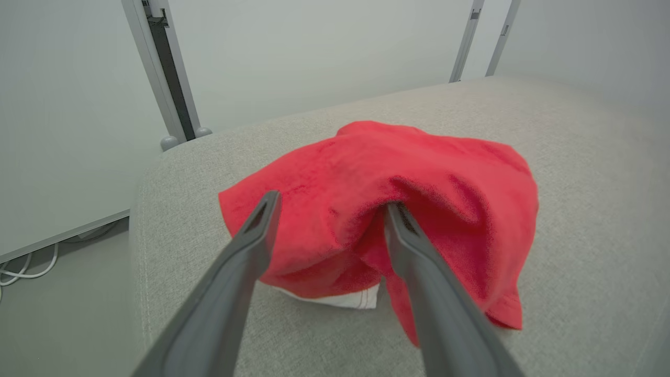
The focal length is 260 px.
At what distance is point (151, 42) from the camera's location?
19.27 inches

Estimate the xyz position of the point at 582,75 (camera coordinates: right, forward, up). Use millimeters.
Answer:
(741, 712, 332)

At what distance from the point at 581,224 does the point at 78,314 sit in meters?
0.860

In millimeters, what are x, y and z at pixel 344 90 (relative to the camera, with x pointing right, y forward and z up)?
(39, 815, 310)

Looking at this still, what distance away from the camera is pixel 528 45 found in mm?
815

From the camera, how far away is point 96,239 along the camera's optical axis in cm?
65.6

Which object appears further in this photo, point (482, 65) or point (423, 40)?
point (482, 65)

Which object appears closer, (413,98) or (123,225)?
(413,98)

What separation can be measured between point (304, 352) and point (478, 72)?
3.886 feet

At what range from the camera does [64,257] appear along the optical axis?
605 mm

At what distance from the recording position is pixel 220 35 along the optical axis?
1.797 ft

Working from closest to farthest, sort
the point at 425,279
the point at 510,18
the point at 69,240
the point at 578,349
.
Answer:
the point at 425,279
the point at 578,349
the point at 69,240
the point at 510,18

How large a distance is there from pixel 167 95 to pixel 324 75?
1.347 feet

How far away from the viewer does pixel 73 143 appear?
1.620ft

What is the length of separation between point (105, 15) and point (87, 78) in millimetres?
121

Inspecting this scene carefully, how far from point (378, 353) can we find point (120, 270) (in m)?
0.694

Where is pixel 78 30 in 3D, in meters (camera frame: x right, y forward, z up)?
(-0.442, 0.414, 0.273)

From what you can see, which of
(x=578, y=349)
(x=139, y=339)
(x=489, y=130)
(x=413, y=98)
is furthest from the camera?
(x=413, y=98)

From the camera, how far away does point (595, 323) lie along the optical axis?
0.587 feet

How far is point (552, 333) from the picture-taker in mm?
172

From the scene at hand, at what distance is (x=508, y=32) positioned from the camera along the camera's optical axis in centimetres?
85.8

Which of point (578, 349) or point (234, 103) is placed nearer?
point (578, 349)

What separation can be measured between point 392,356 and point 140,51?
2.120ft
